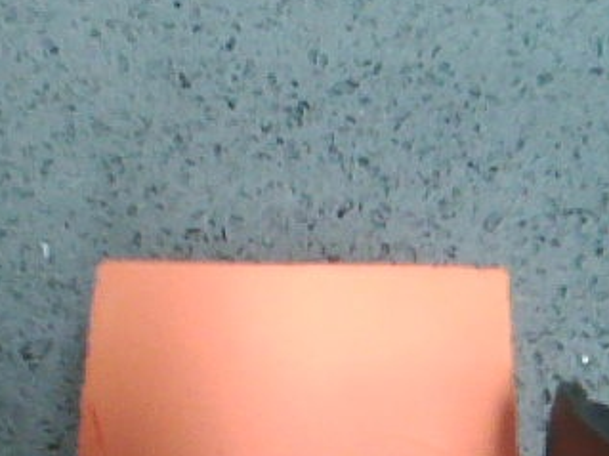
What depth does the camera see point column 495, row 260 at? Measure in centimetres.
Somewhere near 20.1 cm.
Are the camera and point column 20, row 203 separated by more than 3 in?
yes
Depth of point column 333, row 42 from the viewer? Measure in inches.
It's about 8.7 in away.
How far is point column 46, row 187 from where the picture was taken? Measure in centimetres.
The depth is 20.8 cm.
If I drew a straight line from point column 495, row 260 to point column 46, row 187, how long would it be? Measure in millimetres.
They're about 100 mm apart.
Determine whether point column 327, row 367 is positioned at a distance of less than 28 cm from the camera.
yes
